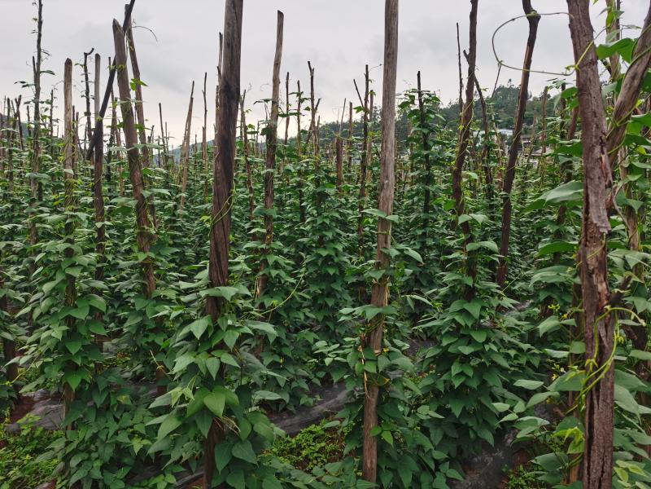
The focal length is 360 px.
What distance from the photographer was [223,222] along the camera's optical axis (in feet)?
7.45

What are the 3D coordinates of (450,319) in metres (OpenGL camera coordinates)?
(1.15, -0.69, -3.32)

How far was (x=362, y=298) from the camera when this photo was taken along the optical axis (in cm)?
613

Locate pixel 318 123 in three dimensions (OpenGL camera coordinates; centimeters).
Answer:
(-19, 335, -998)

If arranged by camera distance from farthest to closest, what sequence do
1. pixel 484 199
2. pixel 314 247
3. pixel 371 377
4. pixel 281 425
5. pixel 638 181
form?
pixel 484 199
pixel 314 247
pixel 281 425
pixel 371 377
pixel 638 181

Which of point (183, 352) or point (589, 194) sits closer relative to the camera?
point (589, 194)

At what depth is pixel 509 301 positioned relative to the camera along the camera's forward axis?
3287 millimetres

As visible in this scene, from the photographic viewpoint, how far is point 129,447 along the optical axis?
3.34 metres

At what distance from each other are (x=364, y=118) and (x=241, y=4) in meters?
4.57

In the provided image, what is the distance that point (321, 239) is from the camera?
539cm

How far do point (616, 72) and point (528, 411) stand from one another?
2.73 m

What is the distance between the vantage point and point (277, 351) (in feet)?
15.6

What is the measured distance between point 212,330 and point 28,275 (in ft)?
22.9

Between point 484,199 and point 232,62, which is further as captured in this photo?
point 484,199

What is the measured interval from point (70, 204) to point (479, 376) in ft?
13.4

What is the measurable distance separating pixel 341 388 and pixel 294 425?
945 millimetres

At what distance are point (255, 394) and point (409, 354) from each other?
3.85 m

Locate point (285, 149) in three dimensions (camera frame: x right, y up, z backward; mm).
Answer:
(-559, 1315, -4996)

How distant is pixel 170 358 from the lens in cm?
352

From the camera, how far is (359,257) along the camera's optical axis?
5.56 metres

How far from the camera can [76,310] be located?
3137 millimetres

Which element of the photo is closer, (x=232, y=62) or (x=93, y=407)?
(x=232, y=62)

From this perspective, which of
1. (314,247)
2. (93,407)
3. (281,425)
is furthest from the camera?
(314,247)
